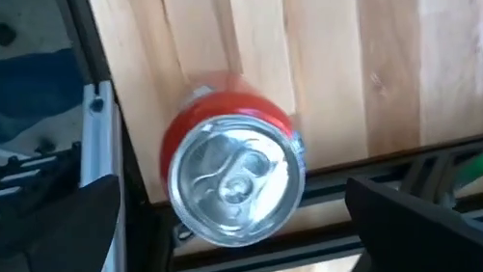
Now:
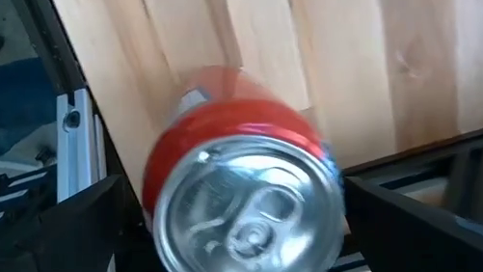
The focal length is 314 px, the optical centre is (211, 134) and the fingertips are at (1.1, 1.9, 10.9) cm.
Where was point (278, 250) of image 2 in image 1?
[255, 199]
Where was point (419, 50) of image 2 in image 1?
[389, 73]
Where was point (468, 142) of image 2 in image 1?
[426, 152]
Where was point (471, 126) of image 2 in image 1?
[432, 140]
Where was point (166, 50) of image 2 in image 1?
[180, 55]
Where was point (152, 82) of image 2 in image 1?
[166, 81]
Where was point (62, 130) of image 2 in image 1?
[87, 114]
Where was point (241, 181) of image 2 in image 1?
[232, 146]
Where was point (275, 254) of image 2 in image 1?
[252, 202]
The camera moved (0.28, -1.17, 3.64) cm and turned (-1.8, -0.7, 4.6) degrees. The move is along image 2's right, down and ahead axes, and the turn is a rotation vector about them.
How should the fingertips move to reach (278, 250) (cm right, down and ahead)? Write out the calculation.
Same point in image 1: (255, 199)
Lens distortion: small
Without the rotation = (255, 199) rotated by (1.8, 0.7, -4.6) degrees = (263, 185)
Disparity in y = 185 - 250 = -65 px
Pixels from centre = 185 - 134 = 51 px
Depth = (focal length * move down - pixels from centre * move ahead) / disparity = (314 * (-1.17) - 51 * 3.64) / (-65) = (-367.38 - 185.64) / (-65) = -553.02 / (-65) = 8.5 cm
Right of the camera = (x - centre x) * depth / focal length = (278 - 211) * 8.5 / 314 = 1.8 cm
Down from the camera = (y - centre y) * depth / focal length = (250 - 134) * 8.5 / 314 = 3.1 cm
From the fingertips = (right, down, depth) - fingertips = (1.8, 3.1, 8.5) - (1.1, 1.9, 10.9) = (0.7, 1.2, -2.4) cm
Between the fingers? maybe
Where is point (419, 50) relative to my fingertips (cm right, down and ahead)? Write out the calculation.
Same point in image 1: (389, 73)
Lens distortion: small
Without the rotation = (389, 73) rotated by (1.8, 0.7, -4.6) degrees = (389, 48)
Disparity in x = 389 - 419 = -30 px
Pixels from centre = 389 - 211 = 178 px
Depth = (focal length * move right - pixels from centre * move ahead) / disparity = (314 * 0.28 - 178 * 3.64) / (-30) = (87.92 - 647.92) / (-30) = -560 / (-30) = 18.7 cm
Right of the camera ≈ 12.6 cm
Down from the camera ≈ -5.0 cm
From the fingertips = (right, down, depth) - fingertips = (12.6, -5.0, 18.7) - (1.1, 1.9, 10.9) = (11.5, -6.9, 7.8) cm
Between the fingers? no
